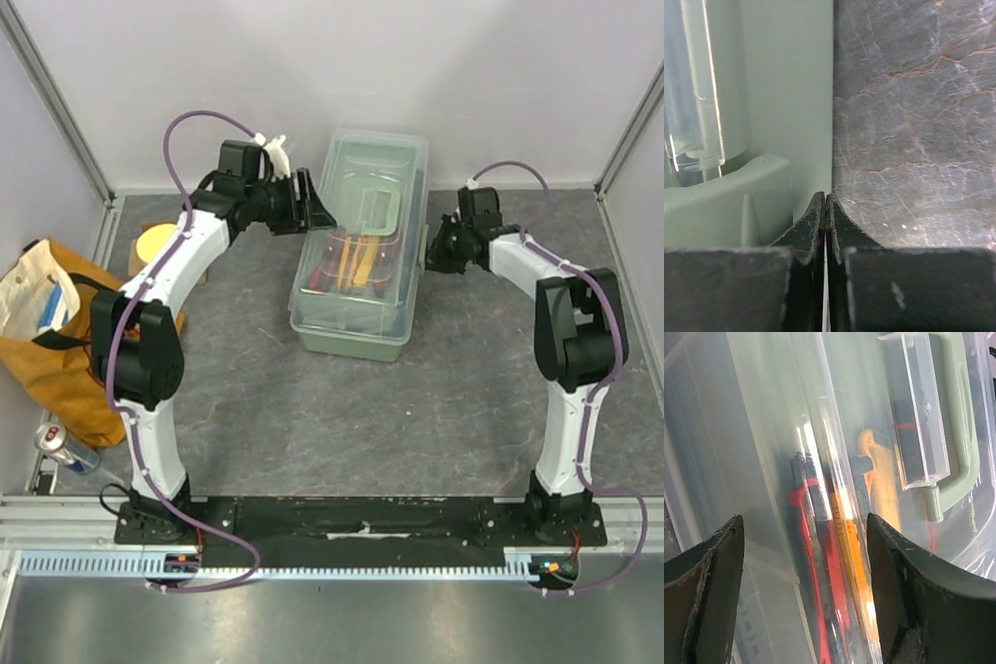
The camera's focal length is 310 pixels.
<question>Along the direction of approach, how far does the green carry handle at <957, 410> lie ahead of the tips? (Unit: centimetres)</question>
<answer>7.3</answer>
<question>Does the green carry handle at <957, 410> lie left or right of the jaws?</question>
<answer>right</answer>
